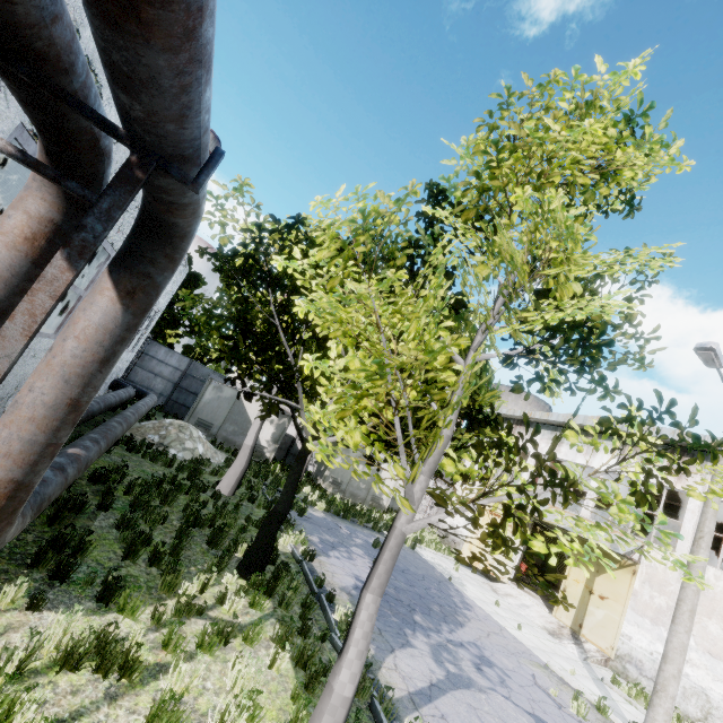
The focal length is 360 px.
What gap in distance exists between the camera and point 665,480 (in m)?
3.13

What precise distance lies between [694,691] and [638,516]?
17.1m

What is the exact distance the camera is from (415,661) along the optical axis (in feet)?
26.1

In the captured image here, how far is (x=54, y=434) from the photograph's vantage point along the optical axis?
3668 mm

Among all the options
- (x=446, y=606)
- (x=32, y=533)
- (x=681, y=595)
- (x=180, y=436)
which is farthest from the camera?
(x=180, y=436)

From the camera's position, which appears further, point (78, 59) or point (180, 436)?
point (180, 436)

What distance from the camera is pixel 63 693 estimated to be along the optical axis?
3811mm

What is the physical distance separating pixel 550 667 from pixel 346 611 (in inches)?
334

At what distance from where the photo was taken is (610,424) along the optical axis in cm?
374

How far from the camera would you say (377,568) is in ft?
14.1

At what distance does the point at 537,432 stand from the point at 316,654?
536cm

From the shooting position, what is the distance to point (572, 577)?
1759 centimetres

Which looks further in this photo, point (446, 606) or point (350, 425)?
point (446, 606)

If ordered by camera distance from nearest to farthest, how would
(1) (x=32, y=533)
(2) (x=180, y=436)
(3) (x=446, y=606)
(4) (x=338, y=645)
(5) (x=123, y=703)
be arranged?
(5) (x=123, y=703), (1) (x=32, y=533), (4) (x=338, y=645), (3) (x=446, y=606), (2) (x=180, y=436)

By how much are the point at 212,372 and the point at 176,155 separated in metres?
23.1

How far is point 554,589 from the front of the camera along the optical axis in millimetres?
27594

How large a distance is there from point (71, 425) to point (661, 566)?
20832 mm

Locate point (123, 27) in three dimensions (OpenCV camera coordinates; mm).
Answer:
(-1053, -1478, 1601)

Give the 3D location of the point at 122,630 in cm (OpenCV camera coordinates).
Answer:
(-327, 369, 495)

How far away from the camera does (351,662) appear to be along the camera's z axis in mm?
3994

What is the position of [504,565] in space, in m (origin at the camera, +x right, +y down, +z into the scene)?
(1.49, 2.13, 3.78)

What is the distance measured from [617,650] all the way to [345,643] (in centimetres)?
1757

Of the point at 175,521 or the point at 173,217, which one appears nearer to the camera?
the point at 173,217
